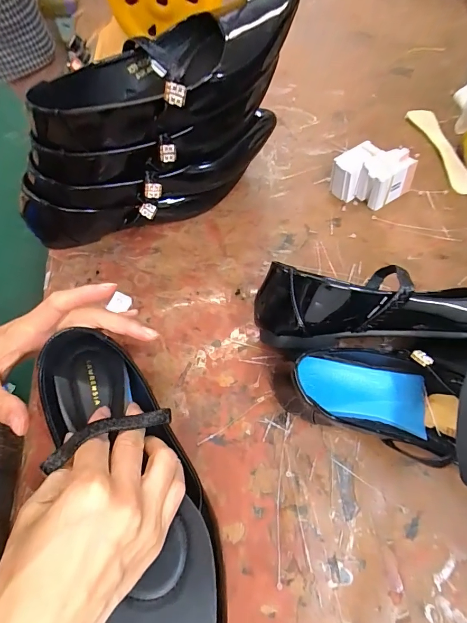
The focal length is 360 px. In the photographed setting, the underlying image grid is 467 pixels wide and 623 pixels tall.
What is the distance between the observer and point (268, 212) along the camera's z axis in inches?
16.22

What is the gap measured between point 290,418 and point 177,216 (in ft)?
0.81

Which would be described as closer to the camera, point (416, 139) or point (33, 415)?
point (33, 415)

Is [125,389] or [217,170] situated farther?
[217,170]

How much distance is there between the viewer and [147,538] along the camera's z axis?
204 millimetres

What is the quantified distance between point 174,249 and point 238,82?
0.533ft

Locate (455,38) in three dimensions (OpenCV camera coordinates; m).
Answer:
(0.323, -0.395, 0.540)

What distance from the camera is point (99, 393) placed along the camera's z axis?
0.28 m

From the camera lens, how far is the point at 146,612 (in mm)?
212

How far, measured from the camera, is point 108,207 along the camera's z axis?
0.37m

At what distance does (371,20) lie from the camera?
0.58m

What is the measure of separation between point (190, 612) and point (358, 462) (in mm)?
157

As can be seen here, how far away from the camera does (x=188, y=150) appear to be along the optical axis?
1.171 feet

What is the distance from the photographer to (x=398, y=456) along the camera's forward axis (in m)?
0.28

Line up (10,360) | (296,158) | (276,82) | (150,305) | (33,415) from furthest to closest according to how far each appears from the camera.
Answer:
(276,82), (296,158), (150,305), (33,415), (10,360)

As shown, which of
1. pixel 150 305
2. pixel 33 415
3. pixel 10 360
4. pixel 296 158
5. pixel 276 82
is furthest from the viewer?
pixel 276 82

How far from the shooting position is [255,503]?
27.4cm

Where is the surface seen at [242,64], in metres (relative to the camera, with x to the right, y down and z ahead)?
(0.008, -0.196, 0.300)

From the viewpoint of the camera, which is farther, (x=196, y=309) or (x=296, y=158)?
(x=296, y=158)

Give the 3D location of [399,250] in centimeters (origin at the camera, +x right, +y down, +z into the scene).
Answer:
(17.4, -6.4, 37.9)

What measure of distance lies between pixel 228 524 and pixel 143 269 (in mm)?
248

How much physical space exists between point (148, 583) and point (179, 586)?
0.77 inches

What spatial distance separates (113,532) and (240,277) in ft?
0.81
